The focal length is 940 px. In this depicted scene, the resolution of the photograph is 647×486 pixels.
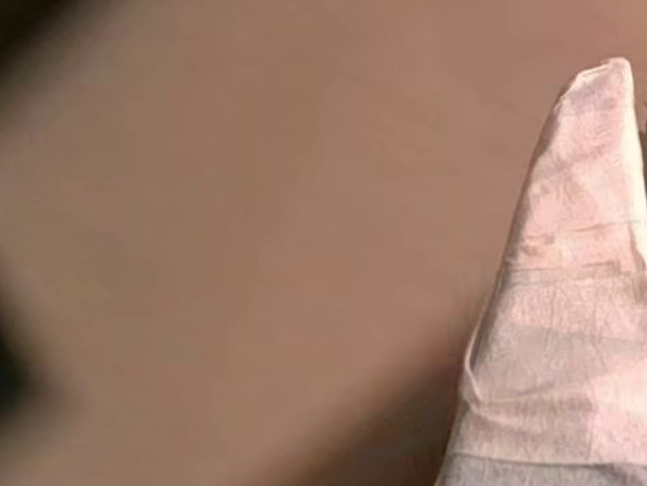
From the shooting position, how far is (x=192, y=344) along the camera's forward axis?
49.7 centimetres

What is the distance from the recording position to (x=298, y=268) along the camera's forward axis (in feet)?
1.51

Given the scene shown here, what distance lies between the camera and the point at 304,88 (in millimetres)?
456

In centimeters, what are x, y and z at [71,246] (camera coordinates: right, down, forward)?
(-12.8, 0.0, 53.9)

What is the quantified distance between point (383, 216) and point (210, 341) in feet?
0.38

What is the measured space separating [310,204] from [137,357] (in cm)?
12.8

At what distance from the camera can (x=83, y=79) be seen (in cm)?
53.1

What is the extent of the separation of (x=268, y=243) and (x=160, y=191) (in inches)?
2.79

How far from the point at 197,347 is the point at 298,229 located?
8.3 centimetres

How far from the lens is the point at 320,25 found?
0.45 m

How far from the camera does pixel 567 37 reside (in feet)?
1.25

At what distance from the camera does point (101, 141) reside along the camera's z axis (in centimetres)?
52.6

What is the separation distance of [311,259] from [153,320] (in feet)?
0.33

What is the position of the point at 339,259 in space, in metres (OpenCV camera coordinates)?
(0.009, 0.007, 0.448)

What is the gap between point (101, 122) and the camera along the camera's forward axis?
52.6 cm

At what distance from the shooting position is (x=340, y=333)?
0.45 metres

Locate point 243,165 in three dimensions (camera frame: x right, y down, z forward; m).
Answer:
(-0.037, -0.039, 0.476)

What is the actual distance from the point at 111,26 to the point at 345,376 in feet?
0.74
